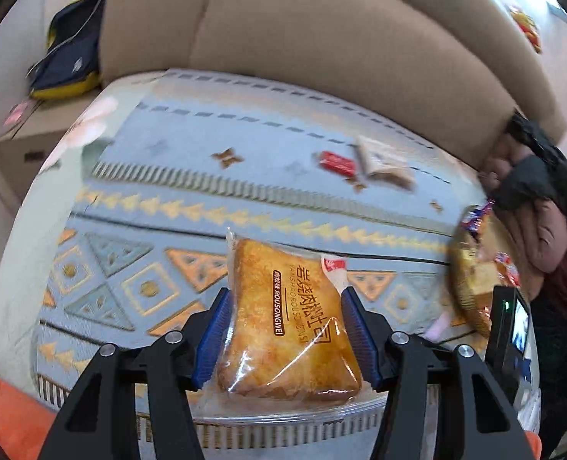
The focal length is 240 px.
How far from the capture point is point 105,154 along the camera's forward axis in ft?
0.83

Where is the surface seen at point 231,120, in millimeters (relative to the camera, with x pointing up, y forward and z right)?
(181, 358, -85)

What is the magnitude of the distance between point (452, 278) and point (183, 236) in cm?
40.5

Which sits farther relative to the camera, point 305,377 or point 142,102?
point 142,102

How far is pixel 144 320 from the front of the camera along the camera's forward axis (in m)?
0.18

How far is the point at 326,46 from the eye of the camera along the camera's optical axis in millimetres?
382

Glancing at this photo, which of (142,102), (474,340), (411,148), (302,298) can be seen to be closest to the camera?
(302,298)

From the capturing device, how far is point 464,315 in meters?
0.29

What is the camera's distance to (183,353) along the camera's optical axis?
6.9 cm

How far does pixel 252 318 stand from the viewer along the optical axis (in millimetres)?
106

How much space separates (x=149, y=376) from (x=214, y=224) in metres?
0.21

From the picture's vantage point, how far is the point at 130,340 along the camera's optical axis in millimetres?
167

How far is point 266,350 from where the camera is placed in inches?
3.83

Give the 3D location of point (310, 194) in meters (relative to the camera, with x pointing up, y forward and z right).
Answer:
(0.049, 0.319, 0.037)

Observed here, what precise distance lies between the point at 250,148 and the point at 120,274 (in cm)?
24.3

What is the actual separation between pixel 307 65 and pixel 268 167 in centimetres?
28.9

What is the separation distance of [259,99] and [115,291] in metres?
0.40

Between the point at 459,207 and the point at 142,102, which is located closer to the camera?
the point at 142,102

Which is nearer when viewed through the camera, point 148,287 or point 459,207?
point 148,287

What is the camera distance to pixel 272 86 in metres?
0.43

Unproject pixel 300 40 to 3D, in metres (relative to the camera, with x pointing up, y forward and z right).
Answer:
(0.392, 0.373, 0.034)

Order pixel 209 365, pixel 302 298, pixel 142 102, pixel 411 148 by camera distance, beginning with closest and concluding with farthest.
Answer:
pixel 209 365 → pixel 302 298 → pixel 142 102 → pixel 411 148

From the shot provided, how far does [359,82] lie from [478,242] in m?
0.41
